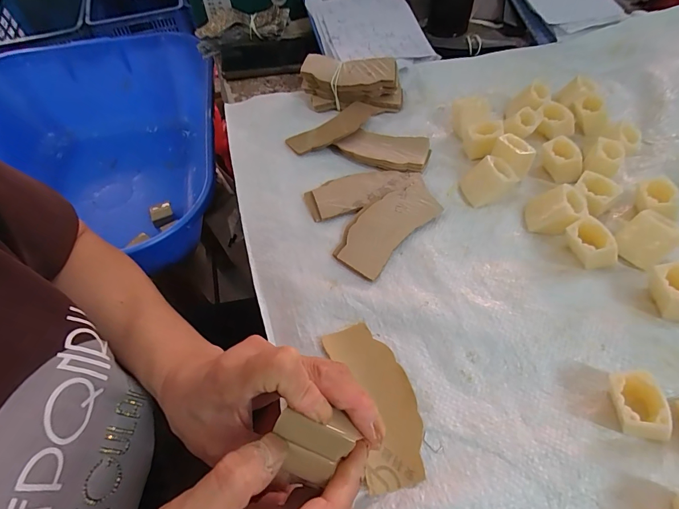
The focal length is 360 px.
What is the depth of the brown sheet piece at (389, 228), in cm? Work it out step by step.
Edge pixels: (424, 183), (344, 264)
True size ≈ 10.8 cm
Size in pixels = sqrt((424 - 344)^2 + (264 - 183)^2) = 114 px
Distance from the camera = focal length * true size / size in pixels = 360 * 10.8 / 114 = 34.1 cm
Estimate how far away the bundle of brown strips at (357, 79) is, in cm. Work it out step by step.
Edge pixels: (301, 84), (400, 84)
True size ≈ 12.3 cm
Size in pixels = 400 - 301 = 99 px
Distance from the camera = focal length * true size / size in pixels = 360 * 12.3 / 99 = 44.7 cm
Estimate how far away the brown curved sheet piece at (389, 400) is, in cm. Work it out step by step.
Edge pixels: (355, 323), (406, 488)
True size ≈ 12.3 cm
Size in pixels = sqrt((406 - 355)^2 + (488 - 323)^2) = 173 px
Distance from the camera = focal length * true size / size in pixels = 360 * 12.3 / 173 = 25.6 cm
